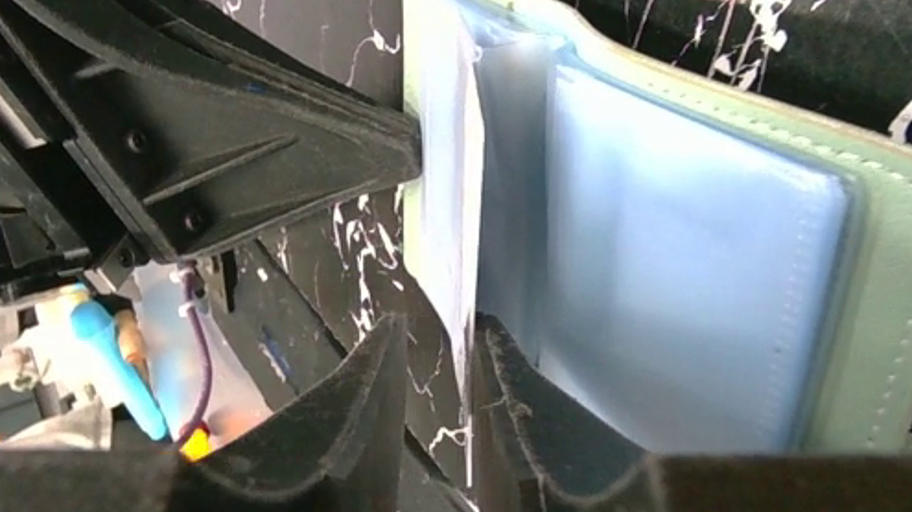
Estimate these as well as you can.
<question>How far to the left or right of where the gripper is pointing is the card holder seen at (736, 275)?
(A) 2in to the right
(B) 2in to the left</question>
<answer>(A) 2in to the right</answer>
